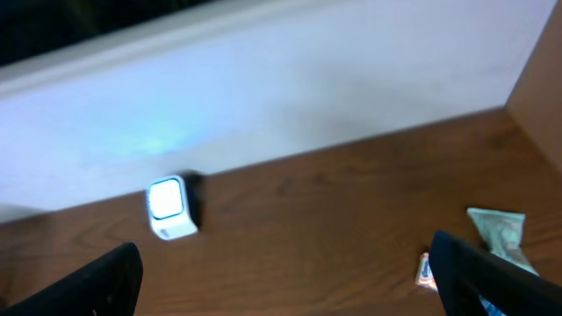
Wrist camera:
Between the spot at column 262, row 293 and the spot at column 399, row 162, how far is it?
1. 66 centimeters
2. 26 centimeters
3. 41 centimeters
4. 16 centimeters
3. 41 centimeters
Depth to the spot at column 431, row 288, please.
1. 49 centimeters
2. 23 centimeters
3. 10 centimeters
1. 49 centimeters
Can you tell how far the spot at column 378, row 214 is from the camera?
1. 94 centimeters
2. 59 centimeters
2. 59 centimeters
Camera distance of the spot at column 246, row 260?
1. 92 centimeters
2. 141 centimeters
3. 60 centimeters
3. 60 centimeters
